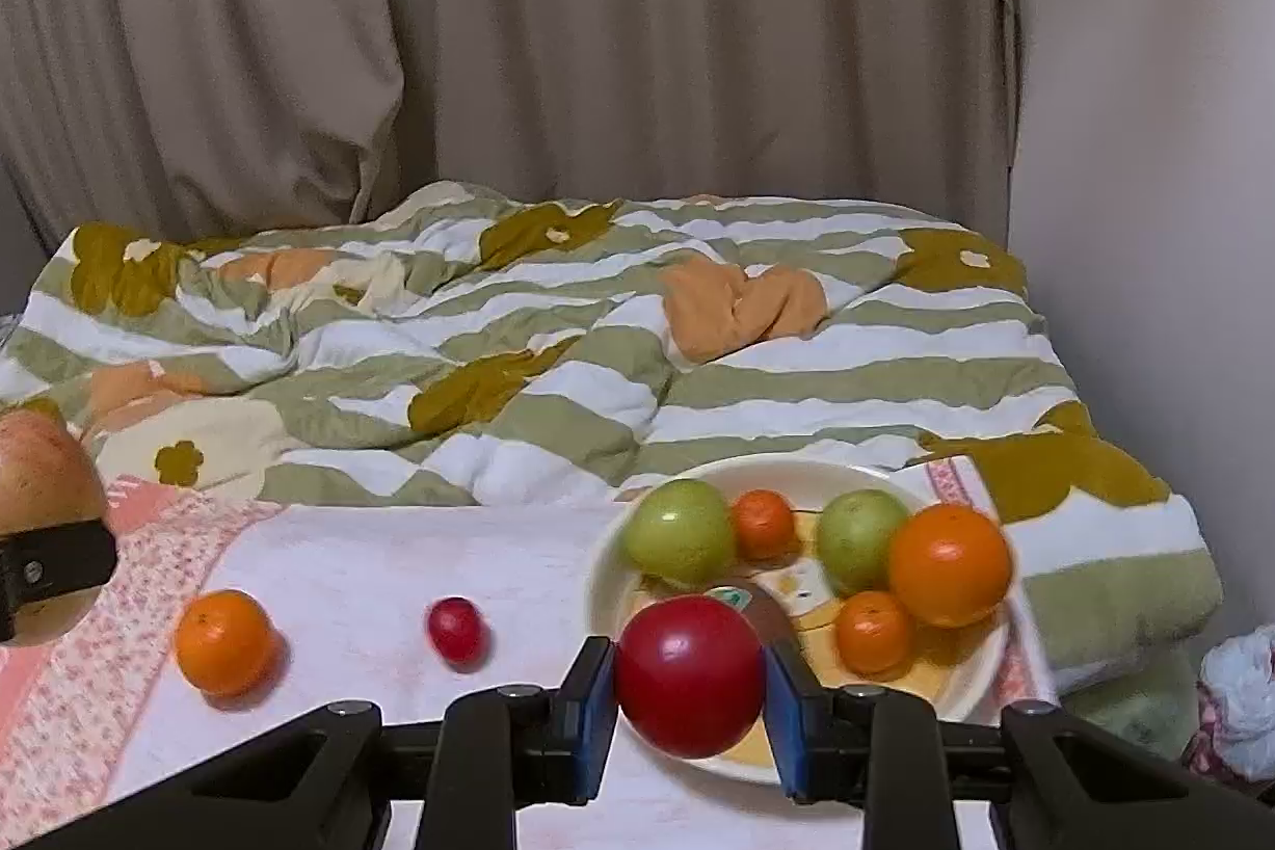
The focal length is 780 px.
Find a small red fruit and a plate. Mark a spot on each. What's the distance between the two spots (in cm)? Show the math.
Small red fruit: at (456, 628), depth ≈ 36.7 cm
Plate: at (959, 665), depth ≈ 34.0 cm
Difference in the image plane ≈ 24.1 cm
Depth difference = 36.7 − 34.0 = 2.7 cm
Straight-line distance = √(difference in the image plane² + depth difference²) = √(24.1² + 2.7²) = 24.3 cm
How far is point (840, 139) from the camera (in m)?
1.399
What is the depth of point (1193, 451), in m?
0.805
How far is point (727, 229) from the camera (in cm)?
122.1
